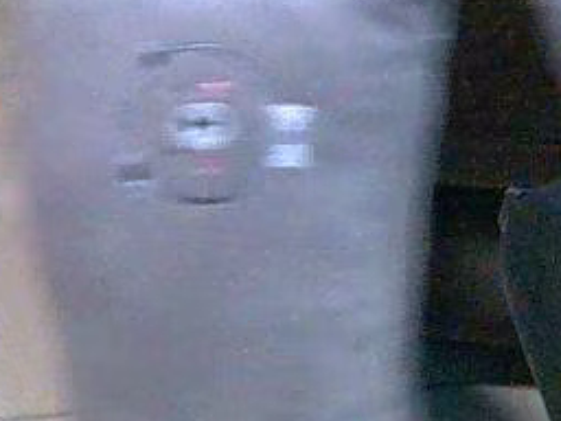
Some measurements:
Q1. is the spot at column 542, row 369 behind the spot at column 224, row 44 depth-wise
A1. no

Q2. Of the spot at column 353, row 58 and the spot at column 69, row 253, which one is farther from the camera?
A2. The more distant is the spot at column 69, row 253.

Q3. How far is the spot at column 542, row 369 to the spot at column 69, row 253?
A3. I get 0.392 meters.

